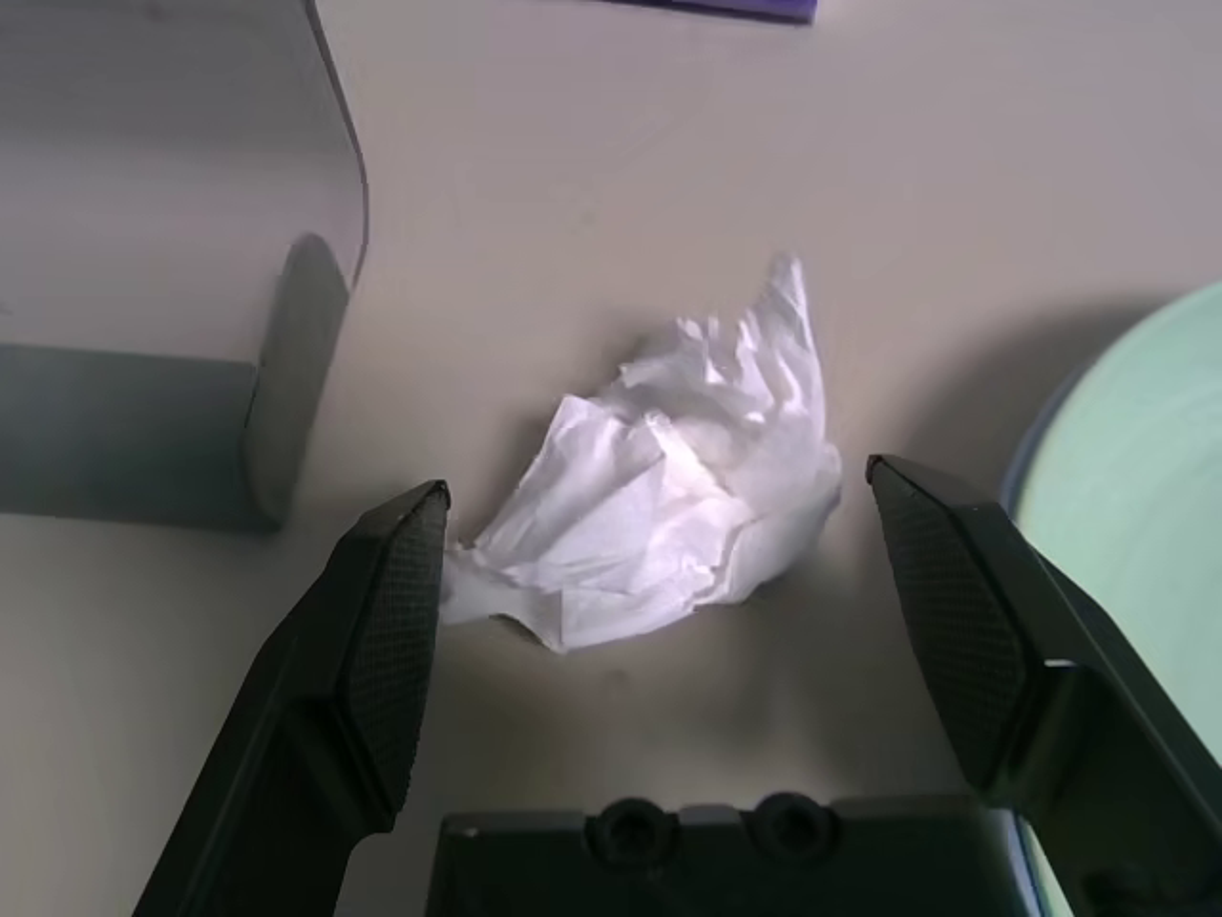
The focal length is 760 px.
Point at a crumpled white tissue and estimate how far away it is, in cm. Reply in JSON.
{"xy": [671, 488], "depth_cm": 13.0}
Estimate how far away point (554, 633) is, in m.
0.13
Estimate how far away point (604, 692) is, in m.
0.13
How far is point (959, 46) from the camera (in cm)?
23.2
